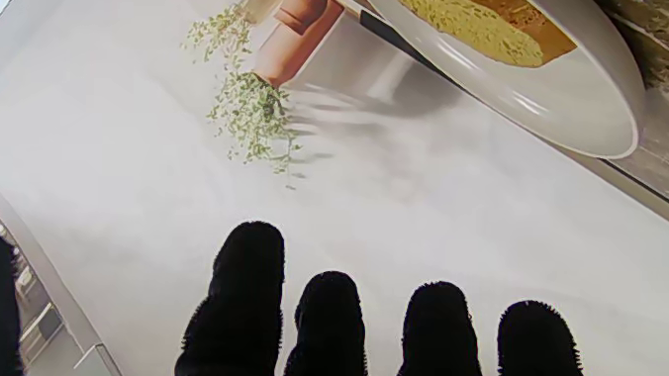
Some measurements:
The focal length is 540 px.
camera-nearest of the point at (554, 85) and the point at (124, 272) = the point at (554, 85)
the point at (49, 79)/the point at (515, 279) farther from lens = the point at (49, 79)
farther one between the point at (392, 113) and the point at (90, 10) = the point at (90, 10)
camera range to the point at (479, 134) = 27.7 inches
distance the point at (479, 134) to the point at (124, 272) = 22.4 inches
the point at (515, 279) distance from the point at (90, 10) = 34.6 inches
